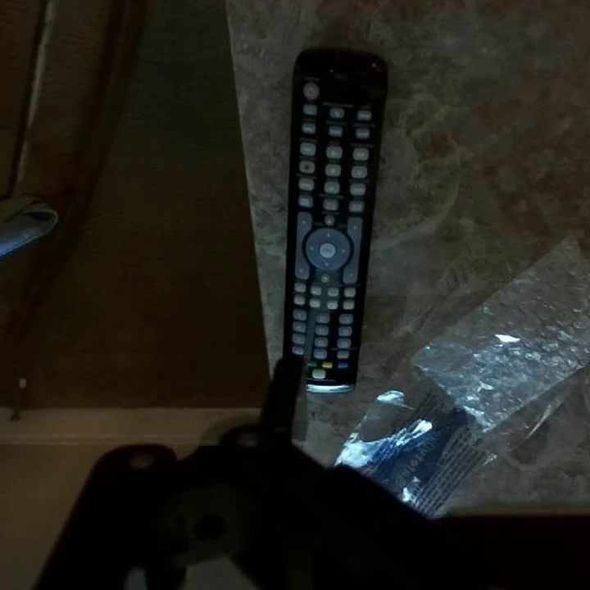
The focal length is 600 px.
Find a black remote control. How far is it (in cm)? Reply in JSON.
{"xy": [341, 76], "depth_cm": 30.4}
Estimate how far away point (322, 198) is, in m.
0.327
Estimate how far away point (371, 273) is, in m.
0.379
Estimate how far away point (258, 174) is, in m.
0.353
